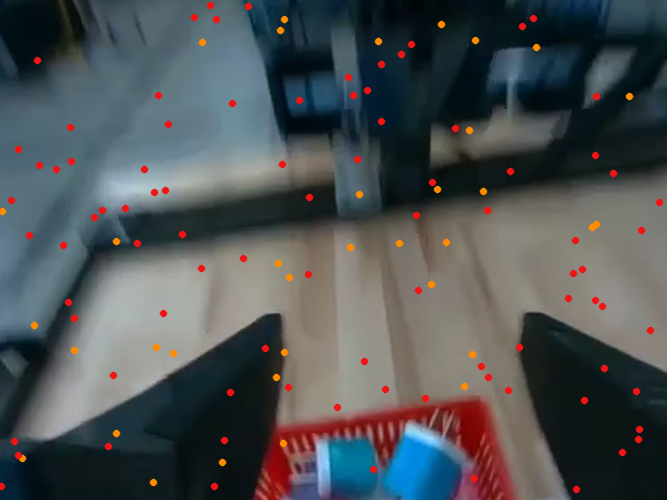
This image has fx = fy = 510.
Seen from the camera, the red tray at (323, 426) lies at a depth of 12 in.
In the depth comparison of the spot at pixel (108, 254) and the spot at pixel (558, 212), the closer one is the spot at pixel (558, 212).
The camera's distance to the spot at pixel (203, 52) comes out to 131 in.
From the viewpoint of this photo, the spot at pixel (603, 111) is 19 in away.
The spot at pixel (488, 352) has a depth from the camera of 15 in.
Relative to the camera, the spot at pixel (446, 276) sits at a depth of 18 in.
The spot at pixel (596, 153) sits 20 in from the camera.
